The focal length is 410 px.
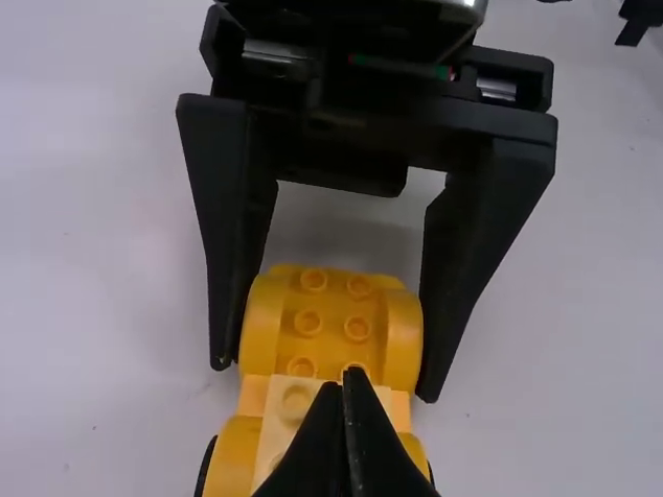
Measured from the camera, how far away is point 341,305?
0.439ft

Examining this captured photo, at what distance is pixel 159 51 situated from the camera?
0.795ft

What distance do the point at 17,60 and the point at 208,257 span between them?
20.1 centimetres

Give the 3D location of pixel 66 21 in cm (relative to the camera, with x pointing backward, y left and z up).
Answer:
(-25.0, 16.0, 13.8)

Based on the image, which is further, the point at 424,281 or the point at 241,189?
the point at 424,281

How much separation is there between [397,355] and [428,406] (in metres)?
0.032

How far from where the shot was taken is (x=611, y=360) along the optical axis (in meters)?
0.158

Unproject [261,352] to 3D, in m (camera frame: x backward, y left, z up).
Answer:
(-0.122, 0.021, -0.031)

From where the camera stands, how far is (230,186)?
4.26 inches

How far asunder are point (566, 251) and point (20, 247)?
0.233 metres

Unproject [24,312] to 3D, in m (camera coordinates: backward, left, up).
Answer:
(-0.145, 0.109, -0.023)

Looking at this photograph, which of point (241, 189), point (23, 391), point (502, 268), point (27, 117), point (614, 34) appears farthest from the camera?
point (614, 34)

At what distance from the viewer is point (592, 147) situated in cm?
23.5

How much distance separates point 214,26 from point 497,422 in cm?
15.3

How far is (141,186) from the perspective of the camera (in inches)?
7.22

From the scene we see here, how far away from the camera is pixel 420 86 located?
10.3 centimetres

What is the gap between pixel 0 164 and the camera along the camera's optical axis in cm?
18.2

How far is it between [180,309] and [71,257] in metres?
0.049

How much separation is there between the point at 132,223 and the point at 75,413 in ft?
0.249

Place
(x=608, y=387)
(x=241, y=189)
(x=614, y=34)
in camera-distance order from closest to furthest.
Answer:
(x=241, y=189) → (x=608, y=387) → (x=614, y=34)

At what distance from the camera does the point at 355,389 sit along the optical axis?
0.083m

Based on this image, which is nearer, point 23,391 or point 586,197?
point 23,391

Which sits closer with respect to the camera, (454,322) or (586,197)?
(454,322)
